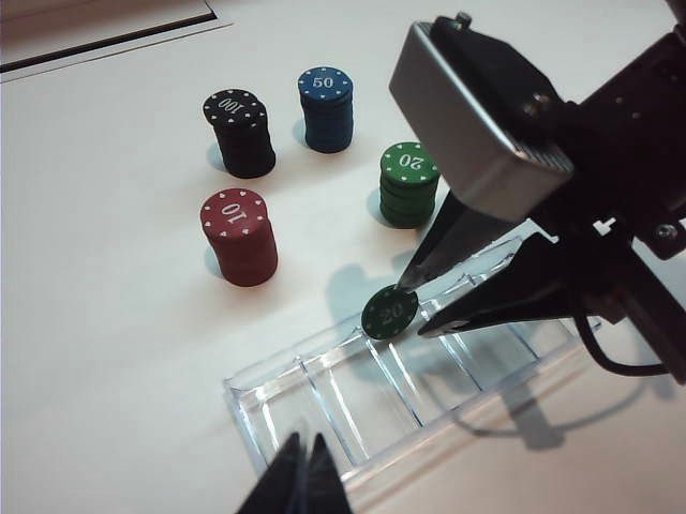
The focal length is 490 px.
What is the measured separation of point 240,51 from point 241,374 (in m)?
0.329

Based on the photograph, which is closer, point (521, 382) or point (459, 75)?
point (459, 75)

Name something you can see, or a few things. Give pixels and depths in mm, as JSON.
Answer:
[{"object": "chip", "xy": [390, 313], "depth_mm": 286}]

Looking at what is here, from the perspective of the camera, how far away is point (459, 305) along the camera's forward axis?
8.93 inches

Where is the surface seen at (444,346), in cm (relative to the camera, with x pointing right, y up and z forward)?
(5.6, -5.4, 29.7)

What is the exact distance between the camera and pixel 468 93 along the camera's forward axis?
13.8 centimetres

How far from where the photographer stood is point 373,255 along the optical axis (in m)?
0.336

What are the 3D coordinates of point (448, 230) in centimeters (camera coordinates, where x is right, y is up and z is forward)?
(4.4, 1.3, 22.4)

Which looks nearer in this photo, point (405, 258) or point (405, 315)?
point (405, 315)

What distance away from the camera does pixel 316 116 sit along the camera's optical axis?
36.3 centimetres

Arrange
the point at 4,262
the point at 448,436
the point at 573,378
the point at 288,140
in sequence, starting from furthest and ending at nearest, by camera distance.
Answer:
the point at 288,140 > the point at 4,262 > the point at 573,378 > the point at 448,436

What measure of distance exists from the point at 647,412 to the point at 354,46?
1.301 ft

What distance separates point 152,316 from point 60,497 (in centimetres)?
10.6

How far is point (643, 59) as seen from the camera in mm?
177

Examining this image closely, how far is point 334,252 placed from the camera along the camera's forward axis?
13.27 inches

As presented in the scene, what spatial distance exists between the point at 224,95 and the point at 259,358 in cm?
18.8

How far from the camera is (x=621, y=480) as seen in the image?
255 mm

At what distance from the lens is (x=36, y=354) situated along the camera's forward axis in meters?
0.288
